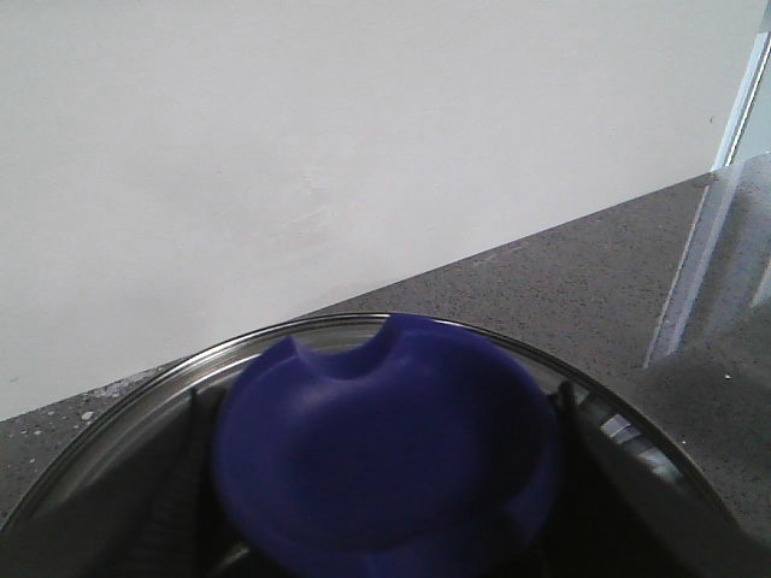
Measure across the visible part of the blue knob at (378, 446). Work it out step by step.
Physical span ≈ 5.0 cm
Opposite edges: (215, 446), (558, 446)
Apparent span = 558 − 215 = 343 px
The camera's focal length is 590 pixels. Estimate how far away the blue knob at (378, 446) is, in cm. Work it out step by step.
Depth = focal length × physical span ÷ apparent span = 590 × 5.0 ÷ 343 = 8.6 cm
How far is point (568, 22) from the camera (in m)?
0.461
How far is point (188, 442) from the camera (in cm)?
8.4
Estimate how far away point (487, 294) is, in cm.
47.7
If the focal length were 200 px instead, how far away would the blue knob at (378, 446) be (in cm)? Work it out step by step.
Depth = focal length × physical span ÷ apparent span = 200 × 5.0 ÷ 343 = 2.9 cm
